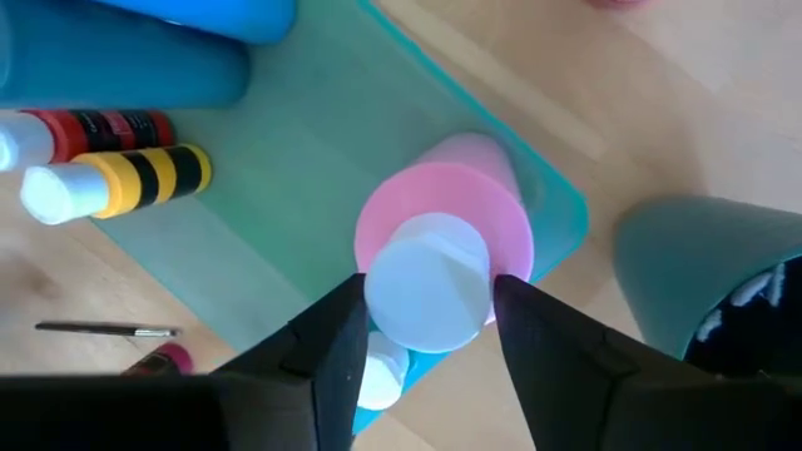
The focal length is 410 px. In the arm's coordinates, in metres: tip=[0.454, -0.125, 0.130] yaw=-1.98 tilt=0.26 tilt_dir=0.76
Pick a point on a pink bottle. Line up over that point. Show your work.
Pink bottle: at (445, 256)
Where the gripper would land: (438, 291)
Offset right in the image ≈ 0.003 m
Offset up in the image ≈ 0.013 m
Image right, in the arm's axes = (cos(yaw), sin(yaw)) = (cos(-1.98), sin(-1.98)) = (-0.398, -0.917)
Image up, in the arm's axes = (-sin(yaw), cos(yaw)) = (0.917, -0.398)
Move = offset right × image right + offset up × image up = 0.003 × (-0.398, -0.917) + 0.013 × (0.917, -0.398) = (0.011, -0.008) m
Goal = tip + move = (0.454, -0.125) + (0.011, -0.008) = (0.465, -0.133) m
Length of the move = √(0.011² + (-0.008)²) = 0.014 m
Already lined up (within 0.02 m)? 0.014 < 0.02, so yes
